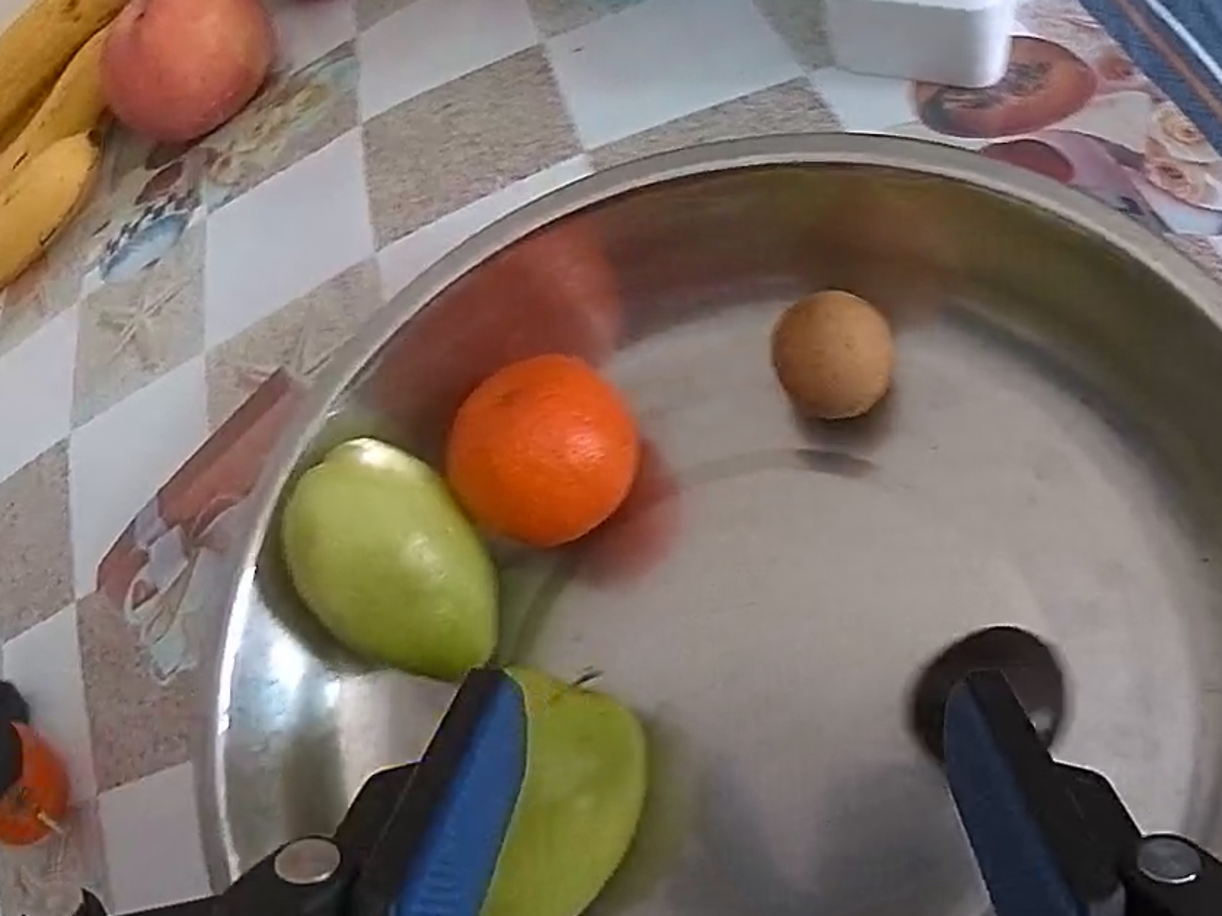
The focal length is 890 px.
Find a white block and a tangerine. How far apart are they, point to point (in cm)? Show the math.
White block: pixel (897, 19), depth: about 21.0 cm
Tangerine: pixel (542, 440), depth: about 17.1 cm
Difference across the image: about 13.7 cm
Depth difference = 21.0 - 17.1 = 3.9 cm
Distance = sqrt(difference across the image^2 + depth difference^2) = sqrt(13.7^2 + 3.9^2) = 14.2 cm
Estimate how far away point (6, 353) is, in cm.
27.5
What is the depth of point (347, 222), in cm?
24.9
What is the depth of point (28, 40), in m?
0.271
